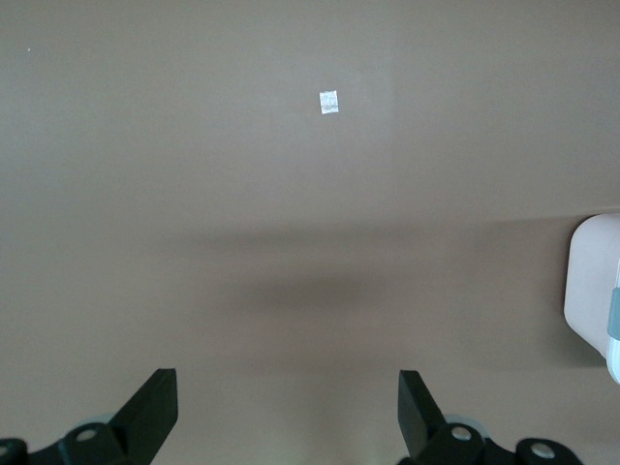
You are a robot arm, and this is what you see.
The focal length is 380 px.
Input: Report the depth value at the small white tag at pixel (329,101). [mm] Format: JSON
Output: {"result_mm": 526}
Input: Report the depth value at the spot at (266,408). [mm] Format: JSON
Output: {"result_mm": 646}
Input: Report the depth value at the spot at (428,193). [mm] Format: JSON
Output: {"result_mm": 554}
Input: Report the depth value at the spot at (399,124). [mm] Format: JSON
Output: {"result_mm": 532}
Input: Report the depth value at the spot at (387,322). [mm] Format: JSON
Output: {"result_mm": 605}
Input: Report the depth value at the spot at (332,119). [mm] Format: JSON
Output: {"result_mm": 532}
